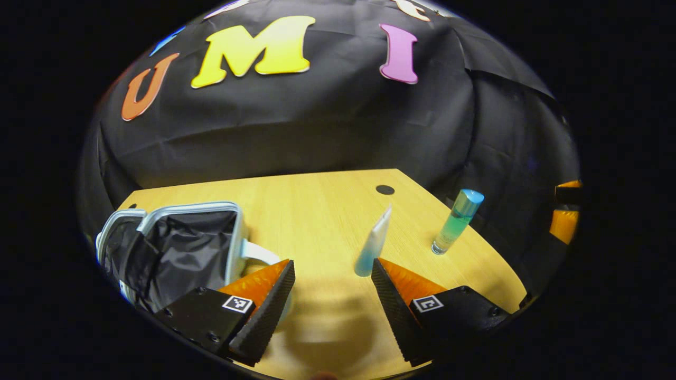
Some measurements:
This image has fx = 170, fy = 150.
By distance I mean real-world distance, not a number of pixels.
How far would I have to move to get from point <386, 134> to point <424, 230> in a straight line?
344 mm
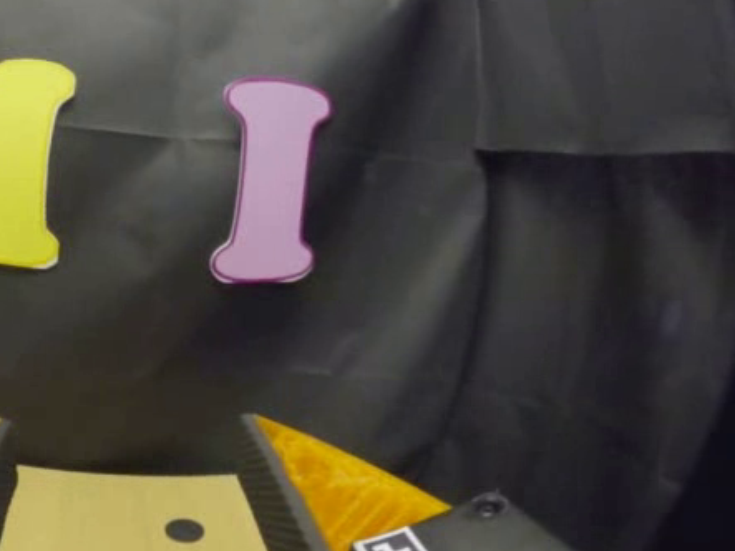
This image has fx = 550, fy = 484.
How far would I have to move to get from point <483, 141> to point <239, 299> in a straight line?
558 mm
